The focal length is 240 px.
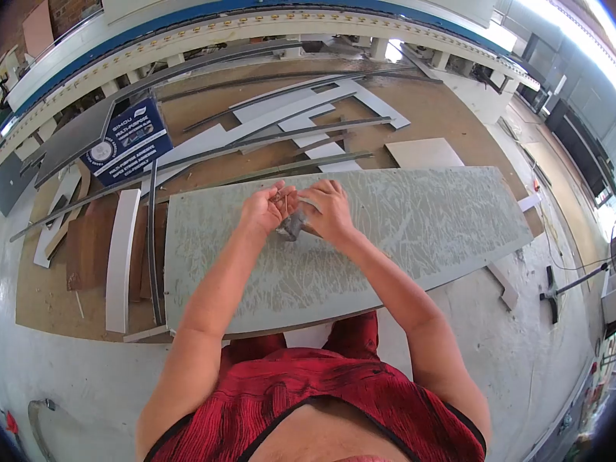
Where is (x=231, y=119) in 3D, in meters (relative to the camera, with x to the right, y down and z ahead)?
(-0.273, -0.395, 0.745)

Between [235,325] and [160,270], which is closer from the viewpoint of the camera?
[235,325]

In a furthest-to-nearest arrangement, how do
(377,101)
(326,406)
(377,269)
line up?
(377,101) → (377,269) → (326,406)

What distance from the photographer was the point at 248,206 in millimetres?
399

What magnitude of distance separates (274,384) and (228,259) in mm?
205

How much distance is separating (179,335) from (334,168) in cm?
56.4

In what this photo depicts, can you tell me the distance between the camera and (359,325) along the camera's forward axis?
592 mm

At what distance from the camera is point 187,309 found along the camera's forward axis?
1.014 feet

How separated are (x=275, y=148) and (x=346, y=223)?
440mm

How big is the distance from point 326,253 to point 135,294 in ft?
1.64

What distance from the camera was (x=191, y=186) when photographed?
2.120 ft

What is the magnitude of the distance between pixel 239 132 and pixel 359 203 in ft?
1.49

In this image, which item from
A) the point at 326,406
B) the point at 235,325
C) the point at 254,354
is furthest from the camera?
the point at 254,354

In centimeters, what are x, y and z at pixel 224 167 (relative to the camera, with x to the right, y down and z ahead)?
(-25.7, -19.3, 67.7)

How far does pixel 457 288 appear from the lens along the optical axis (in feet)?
3.86

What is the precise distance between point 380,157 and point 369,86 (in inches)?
20.80

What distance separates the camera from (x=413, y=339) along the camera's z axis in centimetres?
32.4

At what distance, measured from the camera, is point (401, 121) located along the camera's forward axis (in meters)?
0.80

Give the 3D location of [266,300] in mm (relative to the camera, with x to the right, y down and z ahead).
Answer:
(-83, 142, 465)

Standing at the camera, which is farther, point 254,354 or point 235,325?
point 254,354

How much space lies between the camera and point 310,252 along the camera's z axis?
523 mm

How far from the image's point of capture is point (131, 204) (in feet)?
1.73
